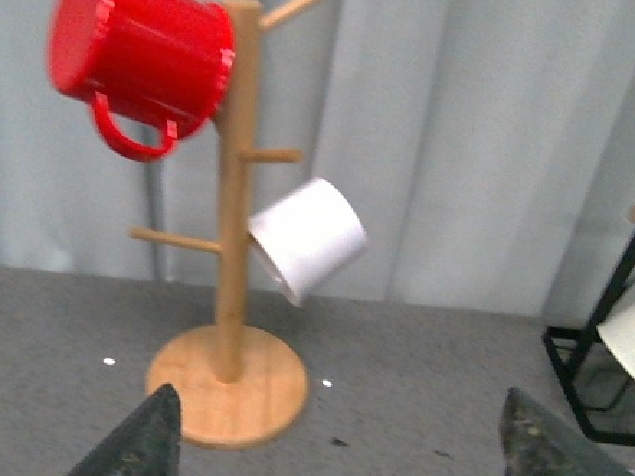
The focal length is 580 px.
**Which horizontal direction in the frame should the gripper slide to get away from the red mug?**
Right.

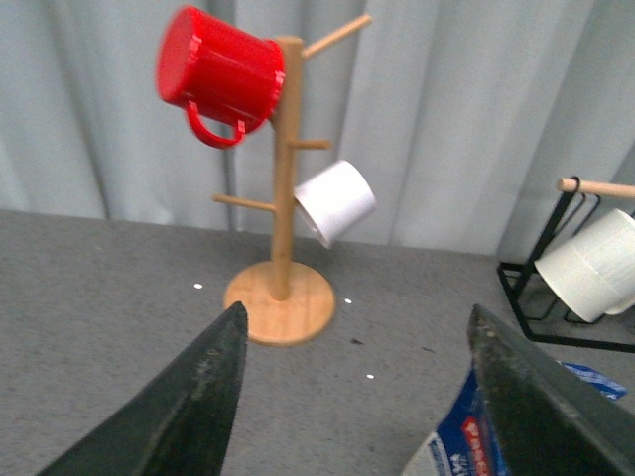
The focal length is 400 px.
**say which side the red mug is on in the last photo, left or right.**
Left.

